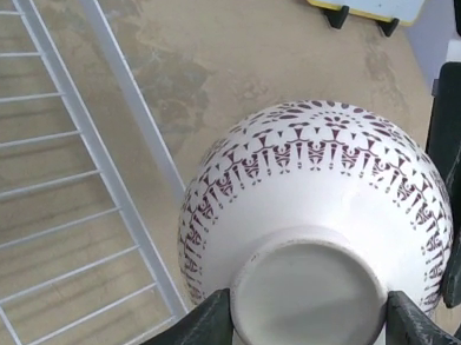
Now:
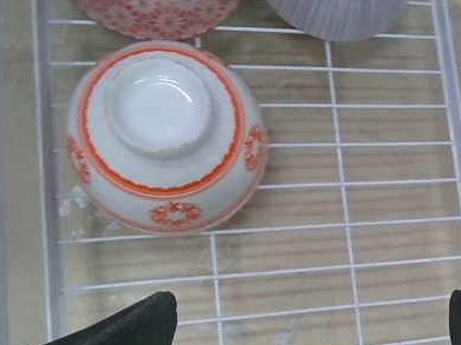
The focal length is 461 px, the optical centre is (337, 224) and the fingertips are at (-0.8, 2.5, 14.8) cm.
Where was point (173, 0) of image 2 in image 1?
out of view
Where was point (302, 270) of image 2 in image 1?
out of view
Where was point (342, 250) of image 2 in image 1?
out of view
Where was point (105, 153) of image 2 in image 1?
out of view
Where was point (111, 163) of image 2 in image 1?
out of view
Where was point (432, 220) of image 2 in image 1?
[105, 260]
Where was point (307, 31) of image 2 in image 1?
out of view
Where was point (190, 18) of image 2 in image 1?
out of view
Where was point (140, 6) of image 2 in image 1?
out of view
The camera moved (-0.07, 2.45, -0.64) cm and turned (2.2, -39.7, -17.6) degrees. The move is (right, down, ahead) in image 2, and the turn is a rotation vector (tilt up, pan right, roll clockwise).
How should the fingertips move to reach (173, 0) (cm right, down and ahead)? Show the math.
Same point in image 1: out of view, so can't triangulate
Depth ≈ 25.5 cm
Right of the camera ≈ -9.2 cm
Down from the camera ≈ -12.6 cm
Offset = (right, down, depth) - fingertips = (-9.2, -12.6, 25.5) - (-0.8, 2.5, 14.8) = (-8.4, -15.1, 10.7) cm
Would closing now pinch that exact spot? no
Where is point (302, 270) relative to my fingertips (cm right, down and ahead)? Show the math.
Same point in image 1: out of view, so can't triangulate
Depth ≈ 32.8 cm
Right of the camera = (x - centre x) * depth / focal length = (302 - 337) * 32.8 / 461 = -2.5 cm
Down from the camera = (y - centre y) * depth / focal length = (270 - 224) * 32.8 / 461 = 3.3 cm
Offset = (right, down, depth) - fingertips = (-2.5, 3.3, 32.8) - (-0.8, 2.5, 14.8) = (-1.7, 0.8, 18.0) cm
Would closing now pinch that exact spot? no
